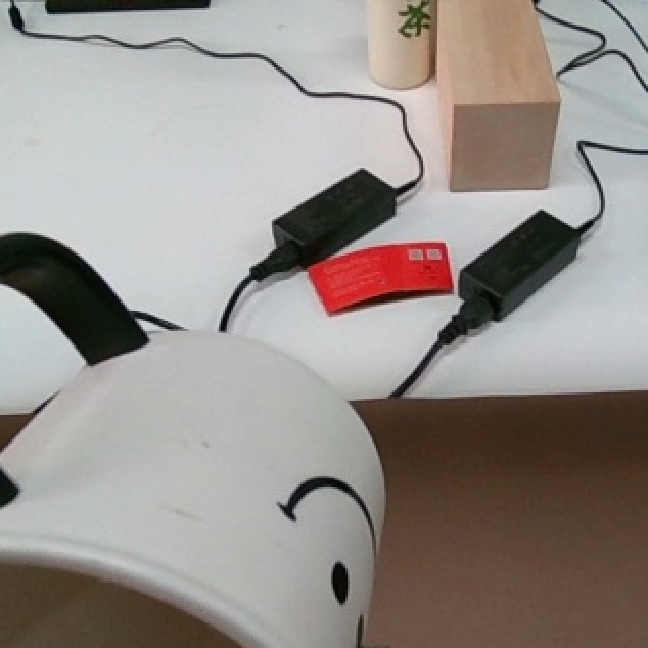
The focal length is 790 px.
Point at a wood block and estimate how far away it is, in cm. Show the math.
Position in the image: (499, 99)
Edges: (437, 53), (543, 46)
Size in the image = sqrt((543 - 437)^2 + (53 - 46)^2) = 106 px
Real size ≈ 9.8 cm
Distance from the camera = focal length * real size / size in the image = 790 * 9.8 / 106 = 73.0 cm
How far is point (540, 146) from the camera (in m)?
0.708
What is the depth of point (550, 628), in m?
0.474
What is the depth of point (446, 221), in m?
0.720
